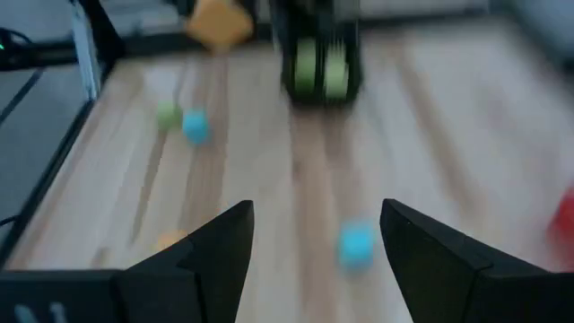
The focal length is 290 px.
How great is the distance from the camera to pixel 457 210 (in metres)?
0.318

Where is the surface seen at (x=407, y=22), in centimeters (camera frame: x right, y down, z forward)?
(22.0, -26.8, 54.3)

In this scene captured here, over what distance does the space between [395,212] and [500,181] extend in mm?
323

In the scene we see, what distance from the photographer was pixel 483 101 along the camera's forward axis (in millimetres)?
417

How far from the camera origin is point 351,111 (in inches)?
16.72

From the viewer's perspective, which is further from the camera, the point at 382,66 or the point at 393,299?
the point at 382,66

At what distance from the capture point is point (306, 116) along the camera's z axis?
425 millimetres

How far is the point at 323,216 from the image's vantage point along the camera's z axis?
1.067 feet

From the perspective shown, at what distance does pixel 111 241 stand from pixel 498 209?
0.432 meters

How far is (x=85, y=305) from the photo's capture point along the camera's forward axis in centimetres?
3.6

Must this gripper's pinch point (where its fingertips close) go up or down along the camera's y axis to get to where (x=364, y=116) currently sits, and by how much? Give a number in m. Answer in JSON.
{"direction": "up", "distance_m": 0.088}

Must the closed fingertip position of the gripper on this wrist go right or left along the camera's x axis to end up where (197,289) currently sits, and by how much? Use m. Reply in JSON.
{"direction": "left", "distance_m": 0.030}

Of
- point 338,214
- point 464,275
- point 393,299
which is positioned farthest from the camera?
point 338,214

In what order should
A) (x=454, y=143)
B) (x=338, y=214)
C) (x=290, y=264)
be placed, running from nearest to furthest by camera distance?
(x=290, y=264), (x=338, y=214), (x=454, y=143)

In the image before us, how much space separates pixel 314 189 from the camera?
34.7 centimetres

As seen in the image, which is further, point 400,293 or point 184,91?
point 184,91

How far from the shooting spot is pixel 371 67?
0.486 metres

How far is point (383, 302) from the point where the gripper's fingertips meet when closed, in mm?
207

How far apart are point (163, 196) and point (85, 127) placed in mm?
206

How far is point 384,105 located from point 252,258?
286mm

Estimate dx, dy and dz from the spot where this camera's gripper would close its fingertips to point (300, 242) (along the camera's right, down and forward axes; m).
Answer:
(-0.001, 0.065, 0.200)

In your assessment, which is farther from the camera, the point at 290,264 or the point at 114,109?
the point at 114,109

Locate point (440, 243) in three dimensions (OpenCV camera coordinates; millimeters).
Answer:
(36, 19, 69)

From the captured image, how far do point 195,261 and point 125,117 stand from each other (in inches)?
18.46

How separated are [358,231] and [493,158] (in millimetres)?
214

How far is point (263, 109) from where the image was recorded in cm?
44.2

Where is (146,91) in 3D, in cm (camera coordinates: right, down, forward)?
(-24.6, -12.3, 49.0)
